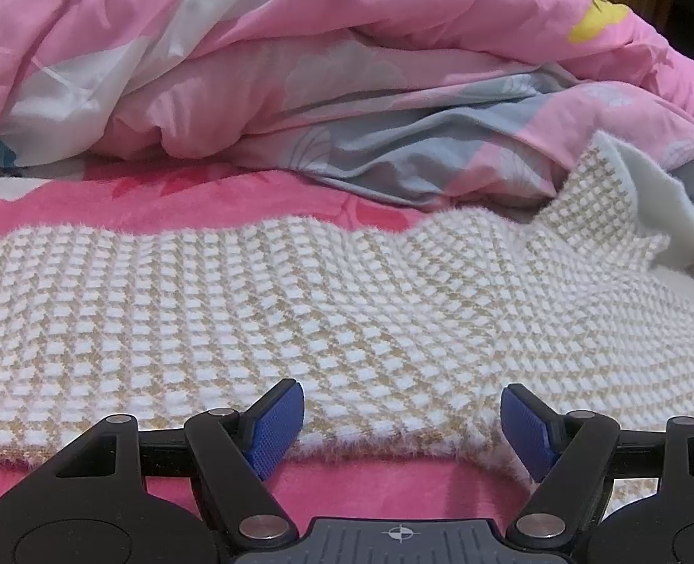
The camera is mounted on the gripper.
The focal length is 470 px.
3D dist the bed at <88, 195> to the checked jacket at <288, 307> - 7.1 inches.
farther object (the big pink duvet at <338, 14> | the checked jacket at <288, 307>) - The big pink duvet.
sensor-to-bed at <88, 195> distance - 11.3 inches.
depth order the surface at <331, 297> vs the surface at <468, 492> - farther - The surface at <331, 297>.
